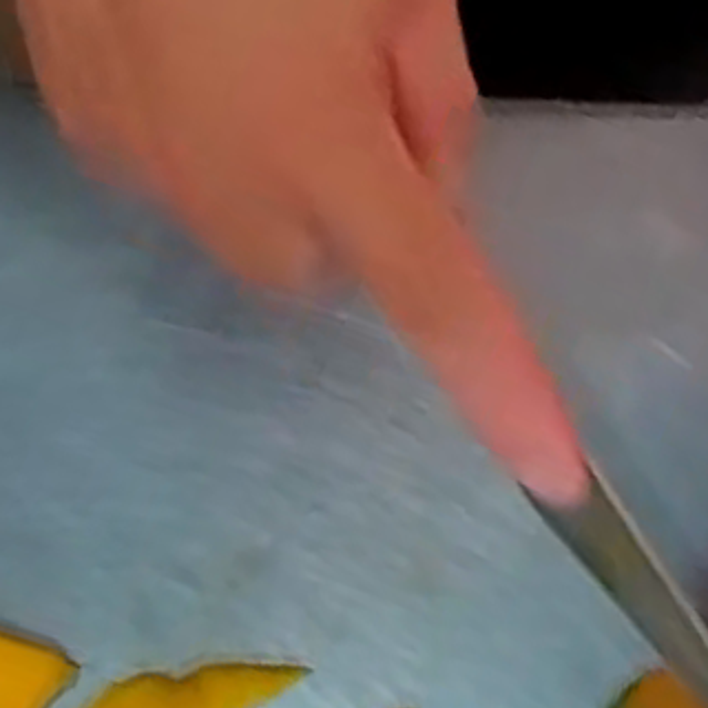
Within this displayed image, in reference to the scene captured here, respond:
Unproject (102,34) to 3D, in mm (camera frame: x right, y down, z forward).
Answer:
(-43, -55, 244)

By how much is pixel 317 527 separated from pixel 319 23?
15.8 cm

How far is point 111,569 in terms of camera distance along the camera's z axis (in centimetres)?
35.1

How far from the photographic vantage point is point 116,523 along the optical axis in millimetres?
354

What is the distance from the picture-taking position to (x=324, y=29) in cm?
23.4

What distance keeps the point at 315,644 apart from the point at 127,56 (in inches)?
6.50

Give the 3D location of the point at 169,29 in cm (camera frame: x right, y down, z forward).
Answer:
(-3.1, -5.4, 23.8)

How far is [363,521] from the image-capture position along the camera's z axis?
36.0 centimetres

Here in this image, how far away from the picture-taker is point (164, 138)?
0.25m

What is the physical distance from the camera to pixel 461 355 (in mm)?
258

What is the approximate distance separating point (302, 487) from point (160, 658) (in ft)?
0.17

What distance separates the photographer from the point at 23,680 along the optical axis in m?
0.33

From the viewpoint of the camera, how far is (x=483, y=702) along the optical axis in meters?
0.35

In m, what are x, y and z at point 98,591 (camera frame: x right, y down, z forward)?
(-0.062, 0.057, 0.350)

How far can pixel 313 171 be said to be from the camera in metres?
0.24
